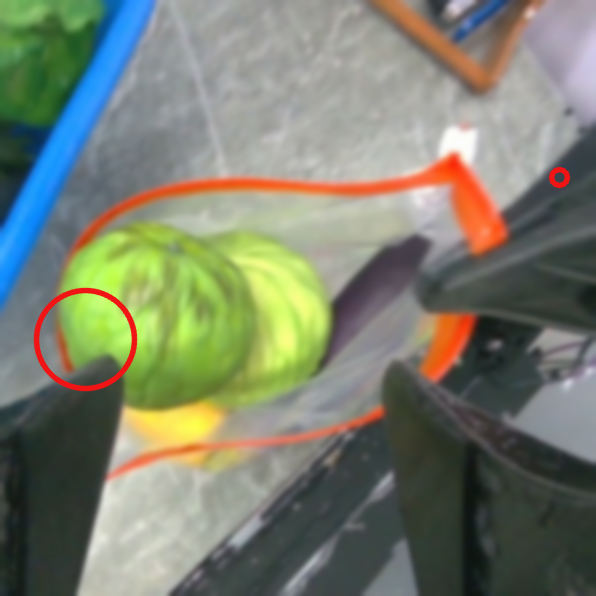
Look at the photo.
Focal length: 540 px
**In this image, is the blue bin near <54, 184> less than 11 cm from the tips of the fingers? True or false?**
false

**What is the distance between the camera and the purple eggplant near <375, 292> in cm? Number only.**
21.6

